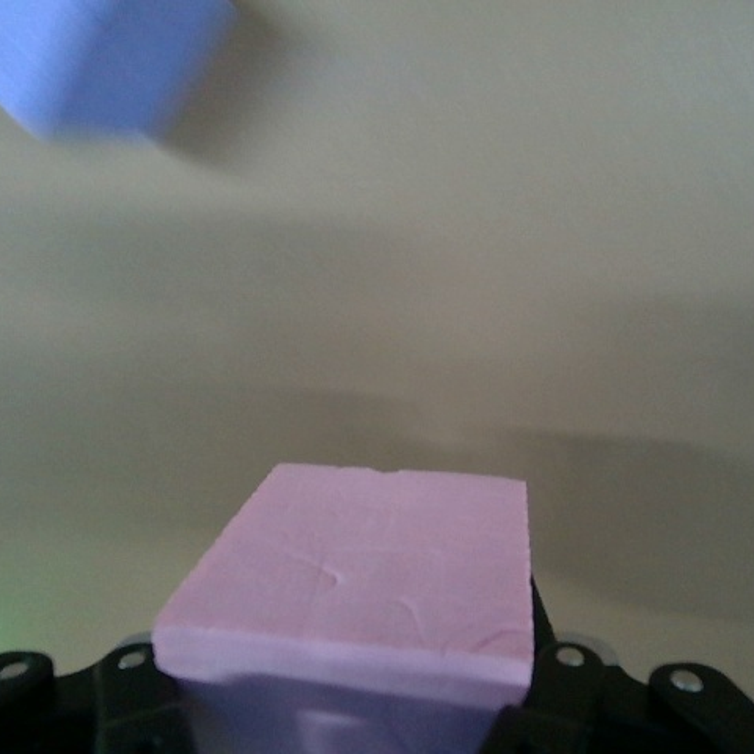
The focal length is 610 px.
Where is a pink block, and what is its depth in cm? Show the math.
Location: (355, 613)
Edge pixels: (164, 608), (530, 608)
Size in the image = 530 - 164 = 366 px
Actual size: about 6.7 cm
Depth = focal length * actual size / size in the image = 610 * 6.7 / 366 = 11.2 cm
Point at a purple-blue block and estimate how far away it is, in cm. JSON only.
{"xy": [76, 66], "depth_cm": 16.2}
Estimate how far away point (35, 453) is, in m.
0.279
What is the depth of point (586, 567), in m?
0.249
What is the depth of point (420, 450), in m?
0.248
